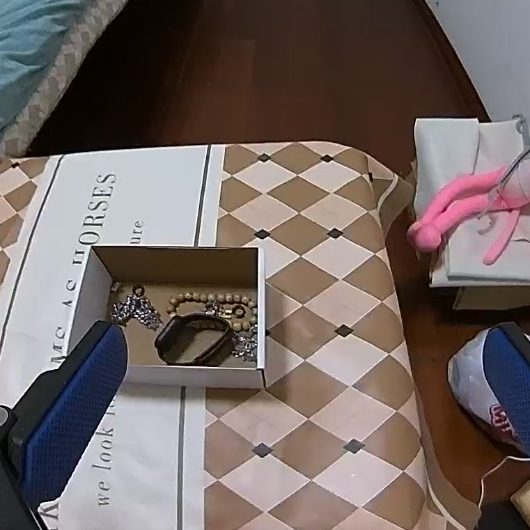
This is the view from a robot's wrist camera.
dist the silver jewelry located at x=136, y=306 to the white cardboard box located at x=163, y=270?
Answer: 49 mm
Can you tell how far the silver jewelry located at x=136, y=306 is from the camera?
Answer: 421 mm
